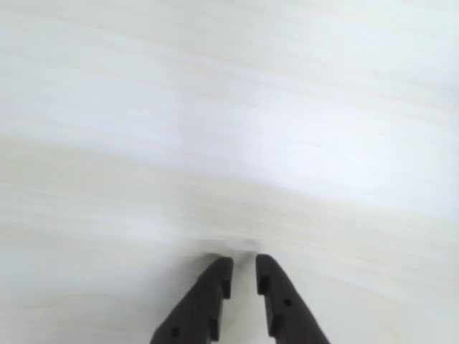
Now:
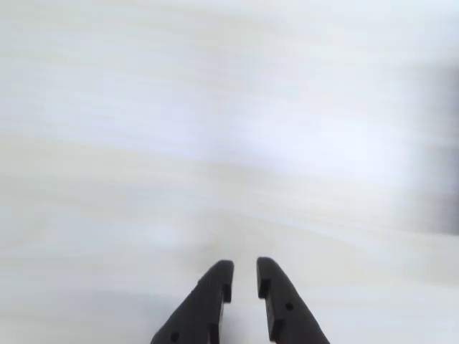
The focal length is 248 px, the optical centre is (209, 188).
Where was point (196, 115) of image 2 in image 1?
[198, 78]
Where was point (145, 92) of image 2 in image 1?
[131, 43]
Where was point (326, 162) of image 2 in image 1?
[365, 151]
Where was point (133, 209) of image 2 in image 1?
[107, 199]
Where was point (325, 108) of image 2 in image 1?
[367, 81]
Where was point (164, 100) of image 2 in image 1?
[157, 55]
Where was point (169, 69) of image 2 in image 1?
[166, 13]
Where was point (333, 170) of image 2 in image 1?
[372, 162]
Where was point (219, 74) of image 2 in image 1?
[232, 25]
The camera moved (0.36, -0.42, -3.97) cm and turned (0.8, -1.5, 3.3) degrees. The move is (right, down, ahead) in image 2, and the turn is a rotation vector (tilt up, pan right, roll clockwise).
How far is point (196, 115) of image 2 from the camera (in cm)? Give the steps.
In image 1: (198, 78)
Lens distortion: small
Without the rotation = (198, 78) rotated by (-0.8, 1.5, -3.3) degrees = (198, 83)
Parallax in y = 83 - 115 = -32 px
Pixels from centre = 83 - 188 = -105 px
Depth = (focal length * move down - pixels from centre * move ahead) / parallax = (248 * (-0.42) - (-105) * (-3.97)) / (-32) = (-104.16 - 416.85) / (-32) = -521.01 / (-32) = 16.3 cm
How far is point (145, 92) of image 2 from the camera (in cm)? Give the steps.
In image 1: (131, 43)
Lens distortion: small
Without the rotation = (131, 43) rotated by (-0.8, 1.5, -3.3) degrees = (131, 53)
Parallax in y = 53 - 92 = -39 px
Pixels from centre = 53 - 188 = -135 px
Depth = (focal length * move down - pixels from centre * move ahead) / parallax = (248 * (-0.42) - (-135) * (-3.97)) / (-39) = (-104.16 - 535.95) / (-39) = -640.11 / (-39) = 16.4 cm
